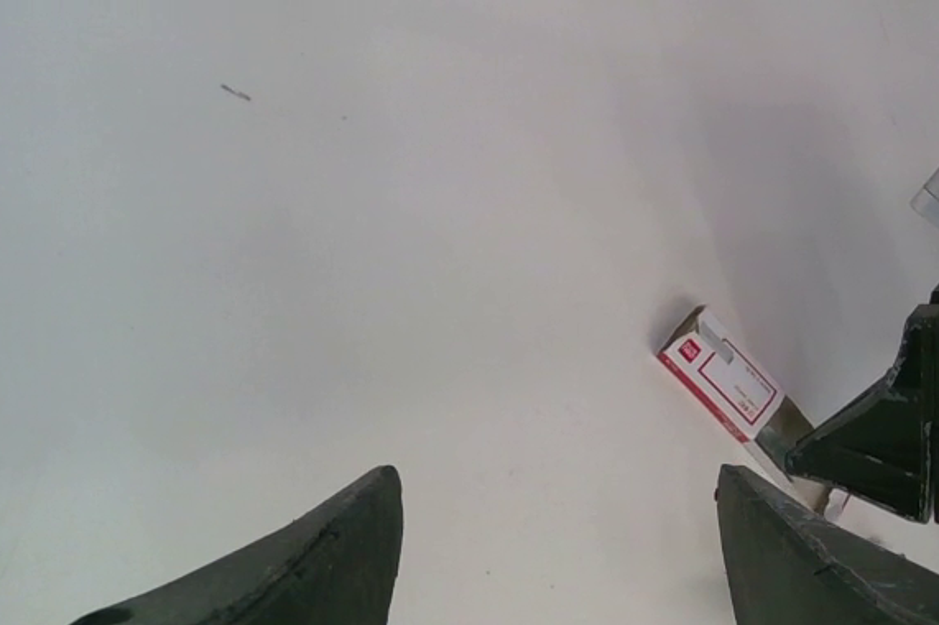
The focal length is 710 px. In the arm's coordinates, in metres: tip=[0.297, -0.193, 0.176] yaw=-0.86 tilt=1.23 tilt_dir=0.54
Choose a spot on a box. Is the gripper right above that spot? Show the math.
Box: pixel (730, 385)
Where the gripper would land: (389, 554)
Gap right in the picture ≈ 0.168 m
Gap up in the picture ≈ 0.092 m
Picture right, in the arm's axes = (cos(yaw), sin(yaw)) = (cos(-0.86), sin(-0.86)) = (0.652, -0.758)
Picture up, in the arm's axes = (-sin(yaw), cos(yaw)) = (0.758, 0.652)
Move = gap right × picture right + gap up × picture up = 0.168 × (0.652, -0.758) + 0.092 × (0.758, 0.652) = (0.179, -0.067) m
Goal = tip + move = (0.297, -0.193) + (0.179, -0.067) = (0.476, -0.260) m
Distance to move = √(0.179² + (-0.067)²) = 0.191 m
Lined up (within 0.02 m)? 0.191 ≥ 0.02, so no
